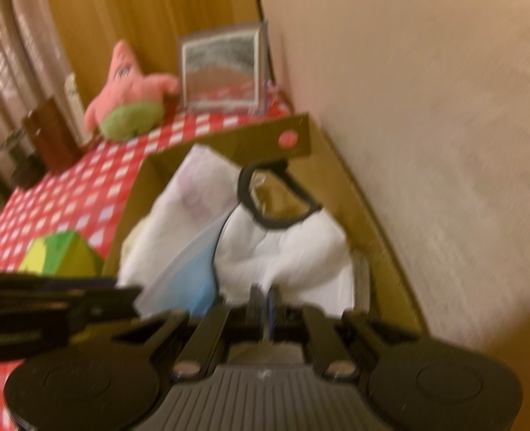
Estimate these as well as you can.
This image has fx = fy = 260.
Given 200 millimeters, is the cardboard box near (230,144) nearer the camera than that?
no

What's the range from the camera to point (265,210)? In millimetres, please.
288

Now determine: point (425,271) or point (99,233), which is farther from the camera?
point (99,233)

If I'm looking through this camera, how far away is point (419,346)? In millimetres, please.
63

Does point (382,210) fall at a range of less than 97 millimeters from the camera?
no

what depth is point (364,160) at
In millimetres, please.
203

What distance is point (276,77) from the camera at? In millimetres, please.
546

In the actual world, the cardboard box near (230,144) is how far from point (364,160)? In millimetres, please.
176

